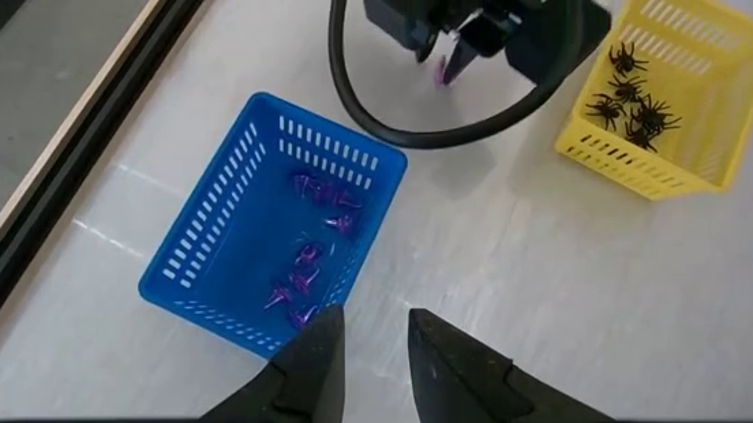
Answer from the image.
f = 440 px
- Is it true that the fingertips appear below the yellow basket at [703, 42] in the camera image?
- yes
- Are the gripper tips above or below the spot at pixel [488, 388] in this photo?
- above
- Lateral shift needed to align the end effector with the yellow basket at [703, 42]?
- 28 centimeters to the right
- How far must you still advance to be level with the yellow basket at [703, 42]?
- 29 centimeters
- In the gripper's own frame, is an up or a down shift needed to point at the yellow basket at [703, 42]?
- up
